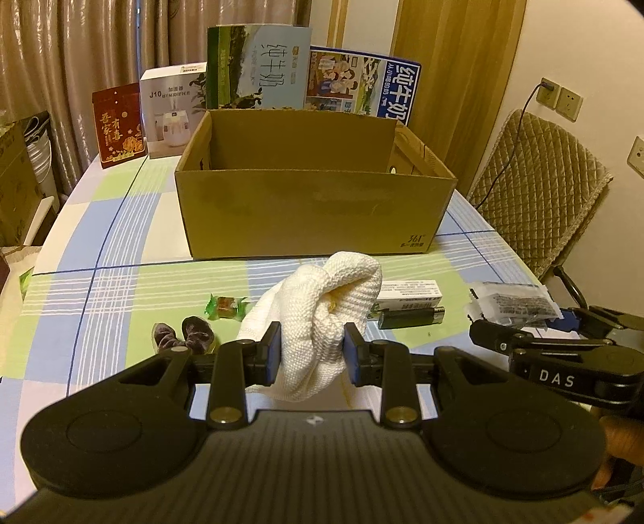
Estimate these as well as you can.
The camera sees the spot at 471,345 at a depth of 31.5 centimeters.
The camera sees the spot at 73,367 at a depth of 23.0 centimeters.
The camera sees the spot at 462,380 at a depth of 7.0 centimeters.
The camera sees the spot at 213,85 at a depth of 49.0 centimeters.
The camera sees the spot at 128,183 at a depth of 48.3 centimeters.
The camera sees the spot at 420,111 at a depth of 78.5 centimeters.
